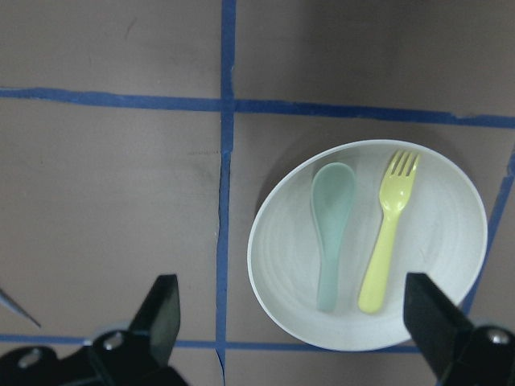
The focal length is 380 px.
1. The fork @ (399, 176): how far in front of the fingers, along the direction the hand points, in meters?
0.149 meters
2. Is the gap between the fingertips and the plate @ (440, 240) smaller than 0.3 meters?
yes
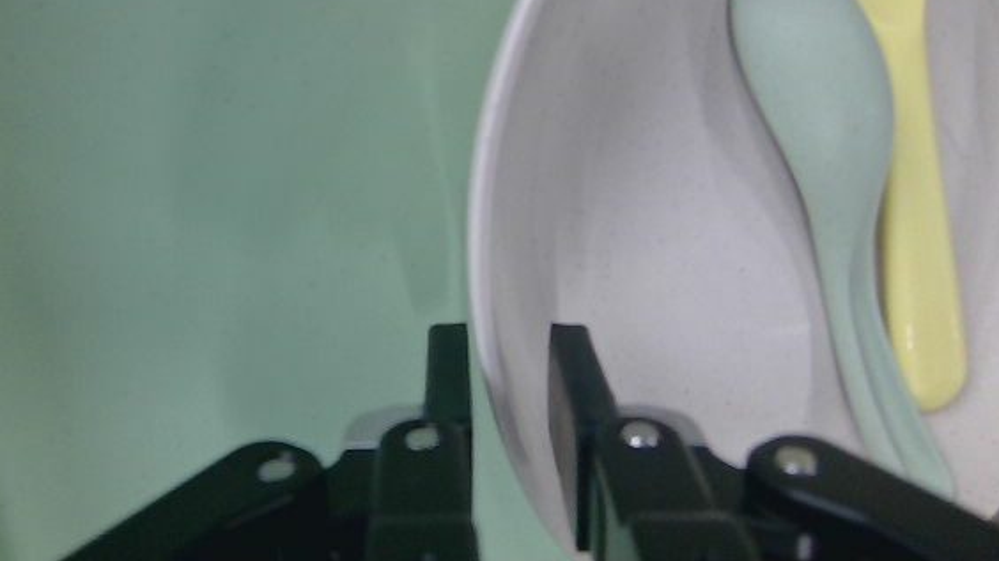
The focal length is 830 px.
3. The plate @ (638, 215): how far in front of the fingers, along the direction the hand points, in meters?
0.038 meters
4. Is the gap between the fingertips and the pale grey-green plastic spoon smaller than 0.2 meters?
yes
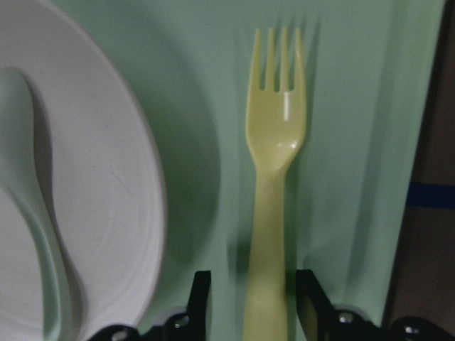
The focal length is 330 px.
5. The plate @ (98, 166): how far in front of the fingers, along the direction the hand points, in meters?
0.013 meters
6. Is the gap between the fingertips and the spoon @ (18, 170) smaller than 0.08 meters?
no
